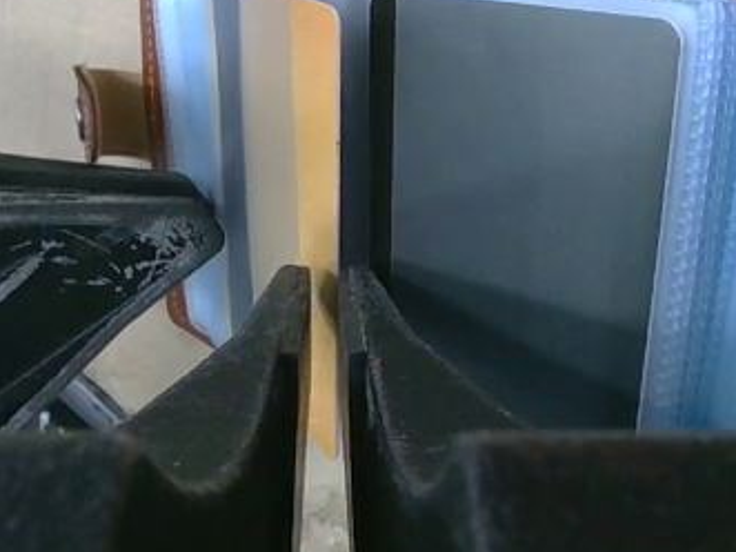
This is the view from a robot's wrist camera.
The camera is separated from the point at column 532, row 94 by one hundred eighteen millimetres.
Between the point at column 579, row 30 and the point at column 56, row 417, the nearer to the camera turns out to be the point at column 579, row 30.
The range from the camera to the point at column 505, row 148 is one hundred twenty-five millimetres.
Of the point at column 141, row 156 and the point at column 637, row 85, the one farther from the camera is the point at column 141, row 156.
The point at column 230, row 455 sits seventy-four millimetres from the camera.
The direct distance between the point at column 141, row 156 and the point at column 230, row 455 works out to one hundred thirty-nine millimetres.
